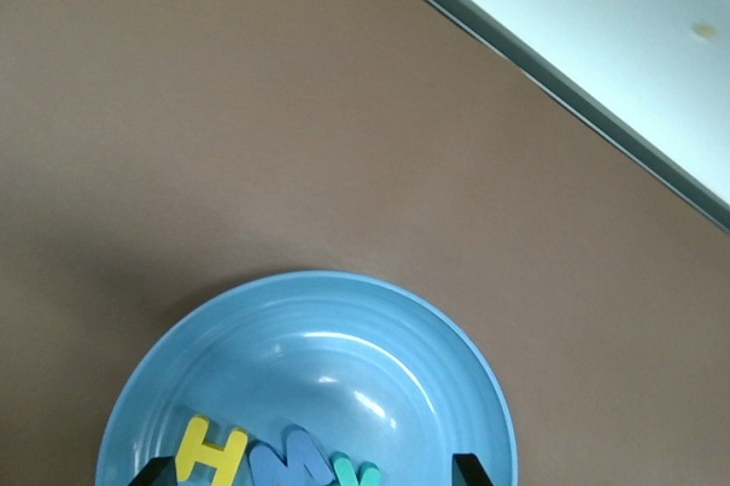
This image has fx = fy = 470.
[request] How far must you still advance to be level with the blue plate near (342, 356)?
[reply] Roughly 0.079 m.
[request] Estimate the sideways and vertical offset of the blue plate from the gripper's line of sight.
[reply] Slide 0.009 m right and 0.017 m up.
